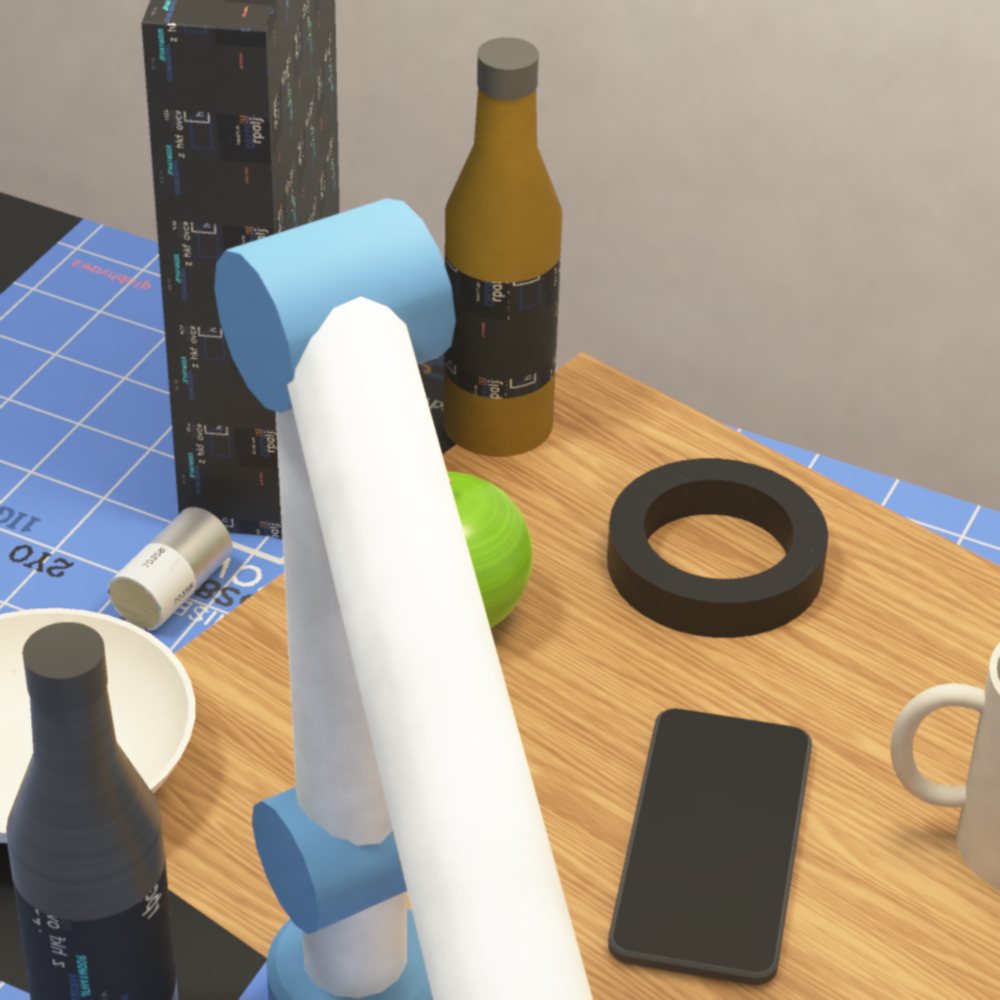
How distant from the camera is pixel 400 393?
2.797ft

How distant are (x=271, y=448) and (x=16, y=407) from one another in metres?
0.190

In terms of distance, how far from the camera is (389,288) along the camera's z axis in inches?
34.57

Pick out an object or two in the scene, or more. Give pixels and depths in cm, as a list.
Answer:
- phone (712, 847): 120.3 cm
- mug (981, 774): 117.4 cm

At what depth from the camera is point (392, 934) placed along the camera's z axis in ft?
3.560

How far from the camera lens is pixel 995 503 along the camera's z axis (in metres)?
1.812

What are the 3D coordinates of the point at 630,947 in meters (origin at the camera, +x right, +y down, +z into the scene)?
(0.057, 0.195, 1.158)

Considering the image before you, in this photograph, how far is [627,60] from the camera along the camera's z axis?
5.689 ft

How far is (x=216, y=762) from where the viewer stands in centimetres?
124.7

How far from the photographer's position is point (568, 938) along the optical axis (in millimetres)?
742

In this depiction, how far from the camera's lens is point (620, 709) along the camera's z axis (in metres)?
1.280

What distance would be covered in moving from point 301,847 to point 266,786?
20.7cm

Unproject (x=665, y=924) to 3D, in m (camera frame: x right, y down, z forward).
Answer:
(0.073, 0.187, 1.168)

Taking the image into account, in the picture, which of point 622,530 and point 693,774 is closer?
point 693,774

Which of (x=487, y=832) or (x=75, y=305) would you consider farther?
(x=75, y=305)

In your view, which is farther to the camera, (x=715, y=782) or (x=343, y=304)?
(x=715, y=782)

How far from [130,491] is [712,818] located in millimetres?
373

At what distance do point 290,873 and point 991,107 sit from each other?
2.614ft
